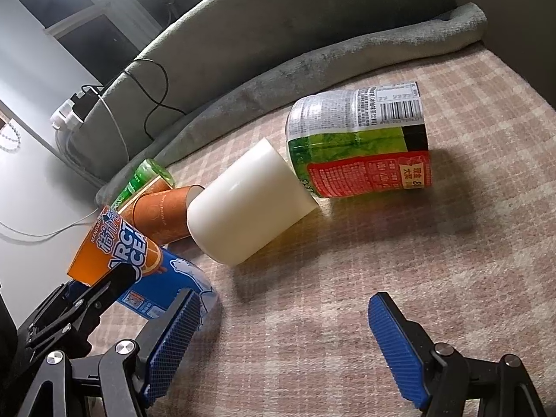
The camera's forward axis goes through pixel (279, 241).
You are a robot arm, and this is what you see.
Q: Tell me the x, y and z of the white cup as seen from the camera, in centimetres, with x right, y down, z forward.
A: (-1.7, -1.9, 18.9)
